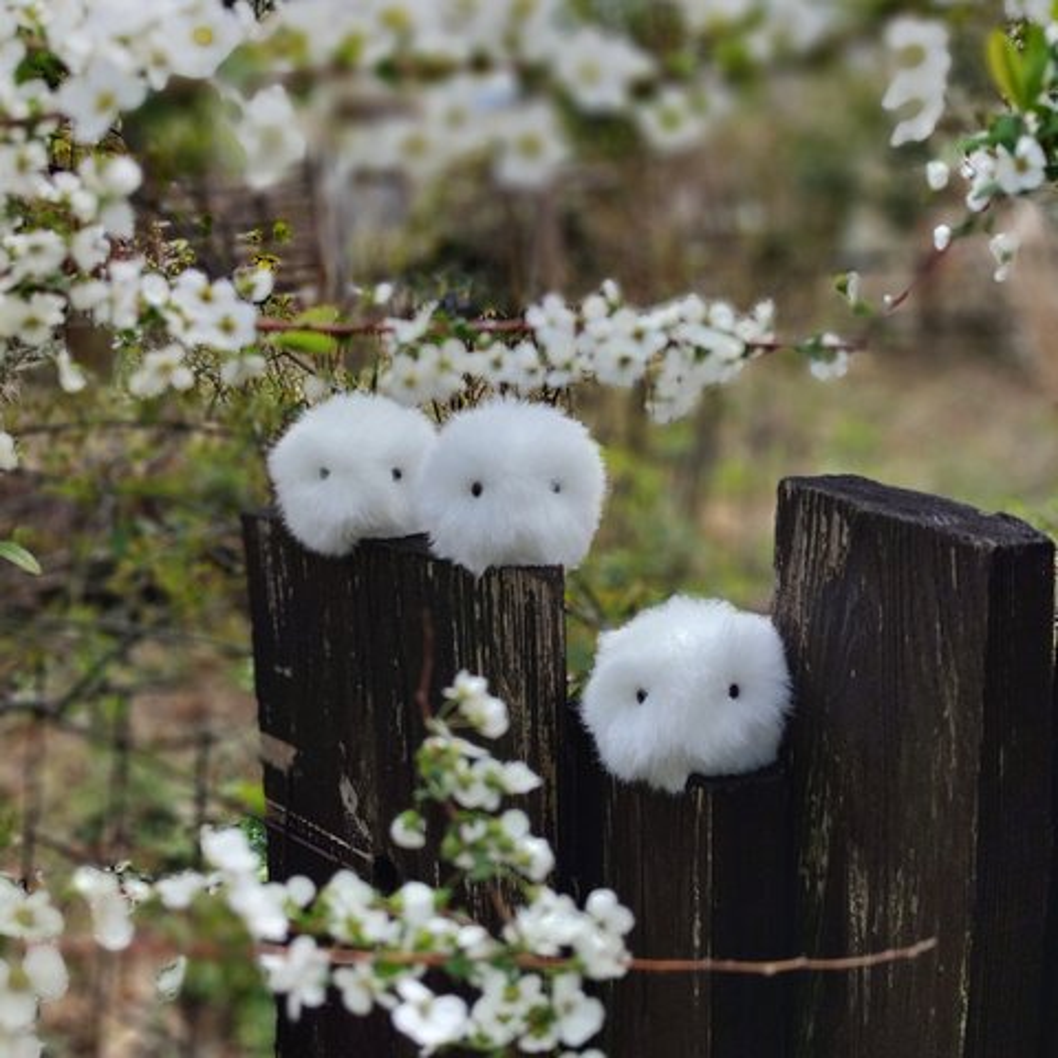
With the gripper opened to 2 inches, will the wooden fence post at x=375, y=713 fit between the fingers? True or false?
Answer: False
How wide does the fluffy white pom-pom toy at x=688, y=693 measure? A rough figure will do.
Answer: 2 inches
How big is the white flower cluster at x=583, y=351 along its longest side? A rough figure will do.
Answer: 4 inches
